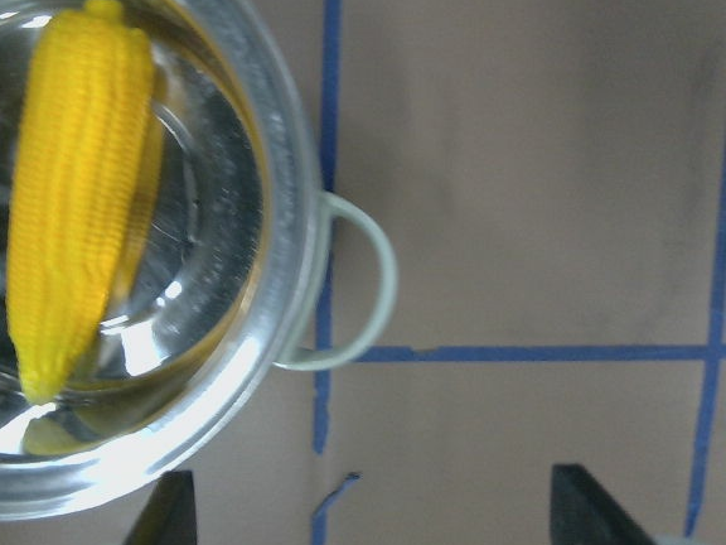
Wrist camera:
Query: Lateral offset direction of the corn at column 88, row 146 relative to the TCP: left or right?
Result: left
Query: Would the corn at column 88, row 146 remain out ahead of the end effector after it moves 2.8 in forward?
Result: yes
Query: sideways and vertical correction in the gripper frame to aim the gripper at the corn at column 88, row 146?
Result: left: 4.5 in, up: 4.0 in
